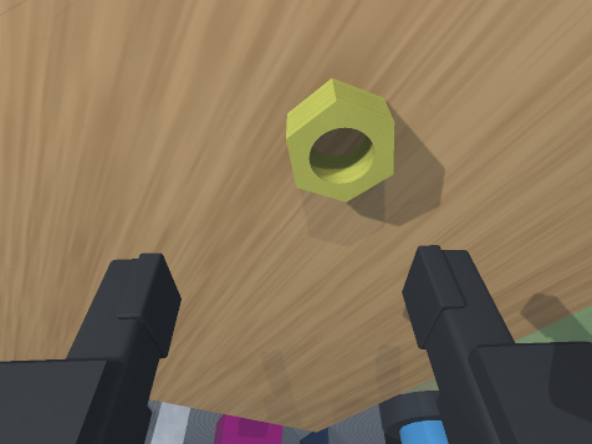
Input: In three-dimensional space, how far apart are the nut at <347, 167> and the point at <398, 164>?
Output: They're about 2.7 cm apart.
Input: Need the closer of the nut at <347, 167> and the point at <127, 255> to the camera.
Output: The nut at <347, 167>.
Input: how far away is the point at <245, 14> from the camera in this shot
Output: Close to 11.5 cm.
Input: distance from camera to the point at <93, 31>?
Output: Depth: 11.9 cm.
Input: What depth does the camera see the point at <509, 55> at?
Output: I'd say 12.3 cm.
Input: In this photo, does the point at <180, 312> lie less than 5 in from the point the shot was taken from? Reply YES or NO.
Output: NO
